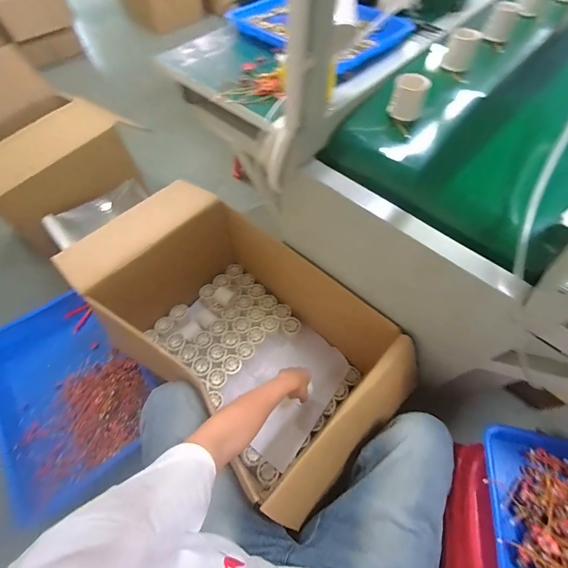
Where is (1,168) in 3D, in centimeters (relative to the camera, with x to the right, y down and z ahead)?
(-105.2, -42.8, 114.1)

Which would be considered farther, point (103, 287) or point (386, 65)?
point (103, 287)

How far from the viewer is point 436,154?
2.118 feet

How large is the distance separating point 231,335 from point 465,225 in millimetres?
673

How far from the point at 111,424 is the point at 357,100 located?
1.083m

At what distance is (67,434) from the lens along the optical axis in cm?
94.7

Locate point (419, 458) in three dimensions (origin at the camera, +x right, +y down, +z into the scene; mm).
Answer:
(223, 288, 506)

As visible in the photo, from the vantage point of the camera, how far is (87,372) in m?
1.044

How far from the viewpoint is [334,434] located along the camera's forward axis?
21.68 inches

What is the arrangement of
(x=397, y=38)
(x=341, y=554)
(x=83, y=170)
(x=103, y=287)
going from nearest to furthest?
(x=341, y=554)
(x=397, y=38)
(x=103, y=287)
(x=83, y=170)

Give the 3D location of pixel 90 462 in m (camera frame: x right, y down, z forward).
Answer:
(-0.572, 0.527, 0.905)

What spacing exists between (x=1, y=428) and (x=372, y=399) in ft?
3.637

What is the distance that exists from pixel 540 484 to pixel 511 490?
0.152 feet

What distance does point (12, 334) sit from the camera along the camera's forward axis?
1.046m

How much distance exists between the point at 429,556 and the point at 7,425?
117.1 cm

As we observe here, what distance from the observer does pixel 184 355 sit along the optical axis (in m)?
0.907

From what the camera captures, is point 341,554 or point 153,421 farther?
point 153,421

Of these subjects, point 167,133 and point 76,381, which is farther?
point 167,133

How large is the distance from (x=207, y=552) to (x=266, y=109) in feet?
1.961

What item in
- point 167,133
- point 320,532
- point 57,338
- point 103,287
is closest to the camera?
point 320,532

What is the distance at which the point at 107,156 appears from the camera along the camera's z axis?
1.259 m

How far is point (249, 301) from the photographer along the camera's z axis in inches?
38.94

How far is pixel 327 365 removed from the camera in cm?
92.2
